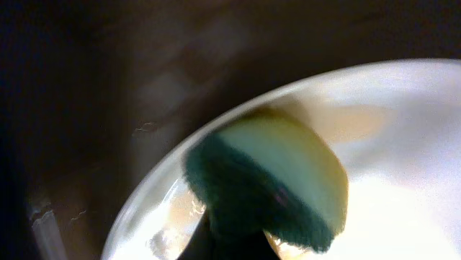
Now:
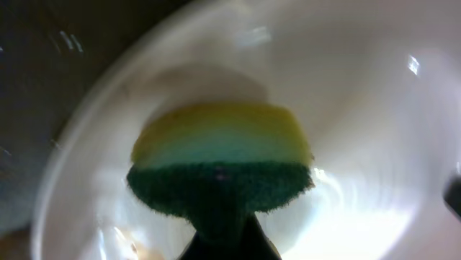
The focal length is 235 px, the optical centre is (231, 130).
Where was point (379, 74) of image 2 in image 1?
out of view
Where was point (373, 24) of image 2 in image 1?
out of view
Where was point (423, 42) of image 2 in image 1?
out of view
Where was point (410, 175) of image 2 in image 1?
out of view
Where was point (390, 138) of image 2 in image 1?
out of view
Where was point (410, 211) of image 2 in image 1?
out of view
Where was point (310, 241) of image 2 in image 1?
out of view
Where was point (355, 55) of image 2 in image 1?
out of view
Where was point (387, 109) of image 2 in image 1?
out of view
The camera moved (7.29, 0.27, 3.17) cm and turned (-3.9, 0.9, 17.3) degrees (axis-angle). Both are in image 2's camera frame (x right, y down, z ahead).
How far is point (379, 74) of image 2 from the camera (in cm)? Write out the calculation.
In image 1: out of view, so can't triangulate
Depth ≈ 8.0 cm
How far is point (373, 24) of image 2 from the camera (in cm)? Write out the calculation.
In image 1: out of view, so can't triangulate
Depth ≈ 7.2 cm
